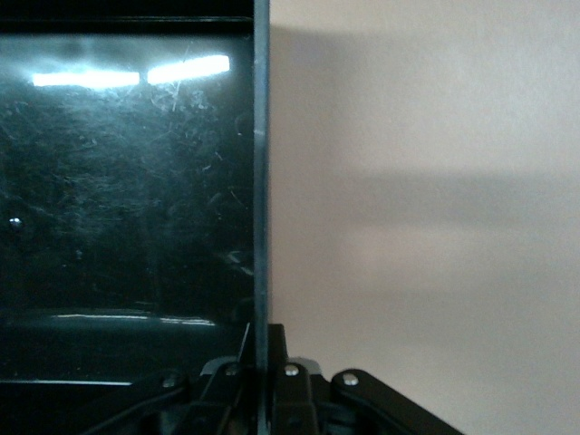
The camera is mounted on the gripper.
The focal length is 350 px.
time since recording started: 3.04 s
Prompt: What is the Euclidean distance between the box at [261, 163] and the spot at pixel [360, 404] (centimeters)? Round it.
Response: 8 cm

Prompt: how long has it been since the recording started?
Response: it's been 3.04 seconds since the recording started.

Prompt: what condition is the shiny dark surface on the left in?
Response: scratched and scuffed

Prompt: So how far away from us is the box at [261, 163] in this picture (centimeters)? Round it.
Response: 10 cm

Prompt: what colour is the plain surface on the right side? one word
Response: beige

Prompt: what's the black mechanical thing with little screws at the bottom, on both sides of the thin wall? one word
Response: gripper

